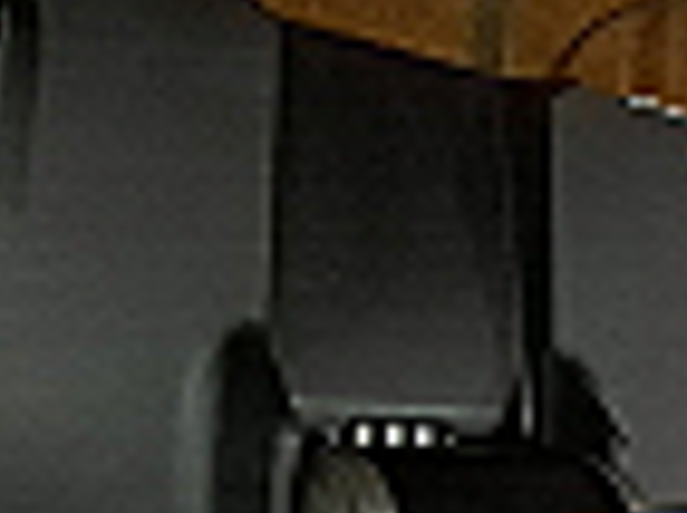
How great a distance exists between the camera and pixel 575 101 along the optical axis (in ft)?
1.888

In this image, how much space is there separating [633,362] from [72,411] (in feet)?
1.154

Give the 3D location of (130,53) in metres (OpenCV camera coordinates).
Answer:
(-0.107, -0.102, 0.450)

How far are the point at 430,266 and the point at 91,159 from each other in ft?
0.695

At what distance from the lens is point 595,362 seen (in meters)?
0.555

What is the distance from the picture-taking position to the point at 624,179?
0.583 m

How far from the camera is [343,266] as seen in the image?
1.680ft

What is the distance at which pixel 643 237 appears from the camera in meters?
0.586

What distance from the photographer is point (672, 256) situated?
59.6 centimetres

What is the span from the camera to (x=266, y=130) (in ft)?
1.550

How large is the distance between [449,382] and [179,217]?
19.5 cm

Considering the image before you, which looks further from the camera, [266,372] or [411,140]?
[411,140]

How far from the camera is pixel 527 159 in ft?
1.875

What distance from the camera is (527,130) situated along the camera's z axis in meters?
0.575

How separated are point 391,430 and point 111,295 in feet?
0.593

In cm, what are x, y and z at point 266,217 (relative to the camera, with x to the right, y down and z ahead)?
(-4.1, -2.0, 46.5)

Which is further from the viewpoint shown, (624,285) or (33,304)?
(624,285)

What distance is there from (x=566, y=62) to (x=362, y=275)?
0.537m

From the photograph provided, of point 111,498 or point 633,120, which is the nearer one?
point 111,498

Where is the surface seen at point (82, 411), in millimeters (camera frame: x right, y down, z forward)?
(-125, 74, 422)

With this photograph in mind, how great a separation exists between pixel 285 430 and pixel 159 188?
0.139m
